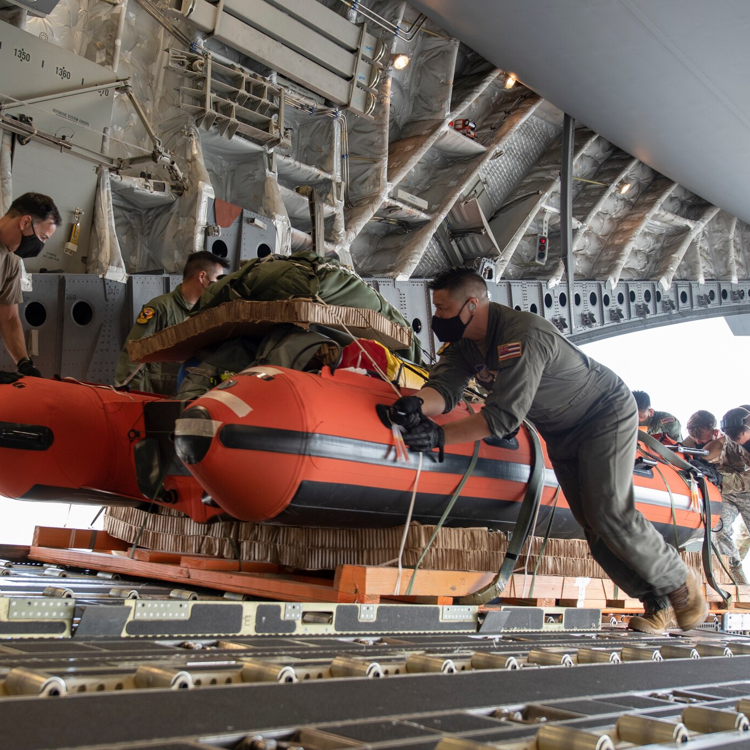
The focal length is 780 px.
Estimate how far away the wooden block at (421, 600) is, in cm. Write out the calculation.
Edge pixels: (380, 597), (452, 600)
Real span ≈ 31.8 cm
Span in the image = √((452 - 380)² + (600 - 597)²) = 72 px
Distance = focal length × real span / span in the image = 780 × 31.8 / 72 = 344.5 cm
